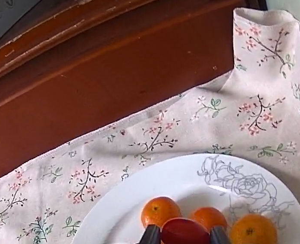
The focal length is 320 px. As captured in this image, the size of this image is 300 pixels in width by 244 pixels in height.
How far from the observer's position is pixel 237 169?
0.268 meters

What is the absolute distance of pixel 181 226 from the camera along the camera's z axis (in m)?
0.139

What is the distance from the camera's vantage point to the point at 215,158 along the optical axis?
286 mm

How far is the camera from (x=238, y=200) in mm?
251

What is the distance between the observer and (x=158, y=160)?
322 millimetres

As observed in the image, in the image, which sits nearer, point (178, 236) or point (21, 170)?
point (178, 236)

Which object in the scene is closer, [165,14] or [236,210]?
[236,210]

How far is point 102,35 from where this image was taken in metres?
0.327

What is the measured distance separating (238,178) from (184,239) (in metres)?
0.139

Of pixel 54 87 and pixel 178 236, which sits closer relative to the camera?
pixel 178 236

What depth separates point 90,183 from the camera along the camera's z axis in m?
0.347

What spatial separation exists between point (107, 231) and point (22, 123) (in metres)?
0.189

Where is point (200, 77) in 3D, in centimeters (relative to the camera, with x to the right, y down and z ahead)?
(5.8, -5.2, 37.0)

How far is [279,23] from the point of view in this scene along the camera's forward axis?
273 mm

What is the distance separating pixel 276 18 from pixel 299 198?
6.47 inches

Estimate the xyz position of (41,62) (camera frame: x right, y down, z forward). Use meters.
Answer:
(-0.120, -0.067, 0.337)

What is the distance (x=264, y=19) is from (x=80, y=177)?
0.835ft

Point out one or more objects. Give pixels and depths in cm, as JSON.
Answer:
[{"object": "plate", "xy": [101, 229], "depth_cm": 28.2}, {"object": "red tomato", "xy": [184, 234], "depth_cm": 13.7}]
